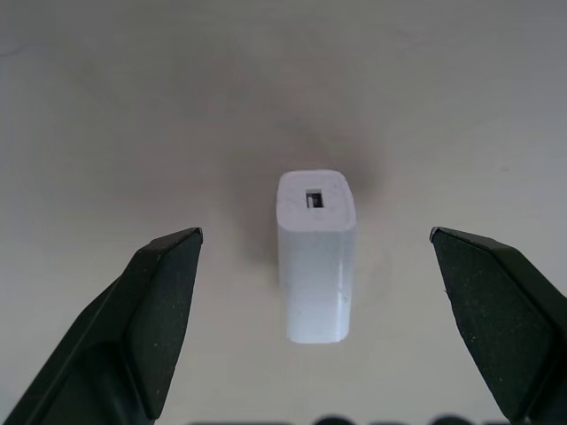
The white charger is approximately 2.2cm in width.
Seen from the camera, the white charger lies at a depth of 10.1cm.
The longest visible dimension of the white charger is 5.7cm.
